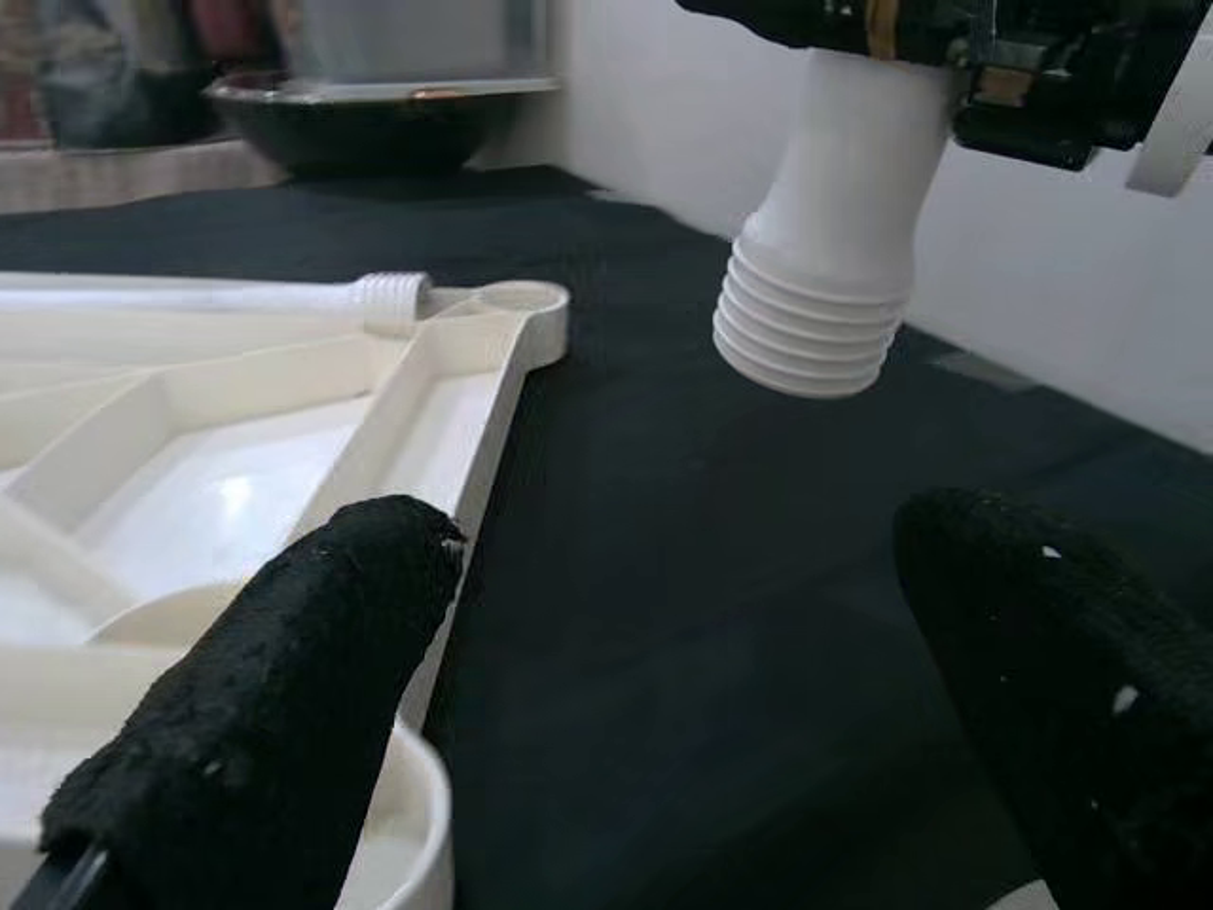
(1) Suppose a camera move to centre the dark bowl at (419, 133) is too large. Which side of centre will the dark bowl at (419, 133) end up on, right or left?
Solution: right
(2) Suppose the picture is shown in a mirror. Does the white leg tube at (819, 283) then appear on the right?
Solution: no
